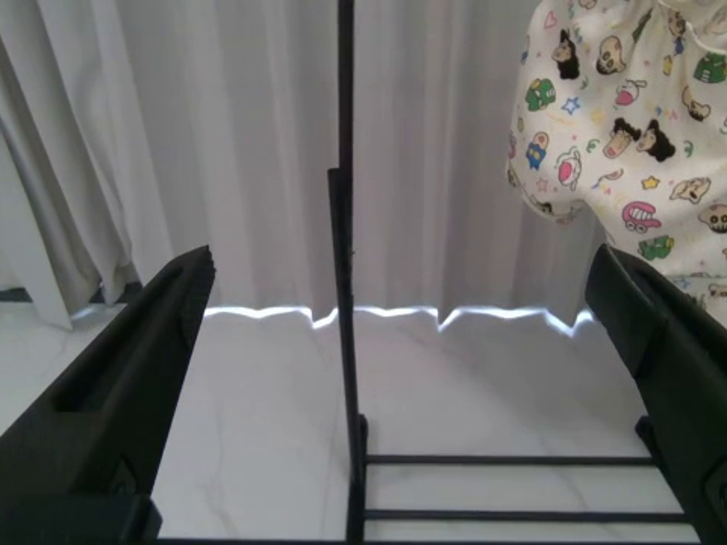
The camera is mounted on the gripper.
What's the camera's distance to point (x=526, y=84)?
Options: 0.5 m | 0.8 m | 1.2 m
0.8 m
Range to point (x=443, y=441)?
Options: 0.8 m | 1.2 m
1.2 m
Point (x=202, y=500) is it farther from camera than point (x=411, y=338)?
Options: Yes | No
No
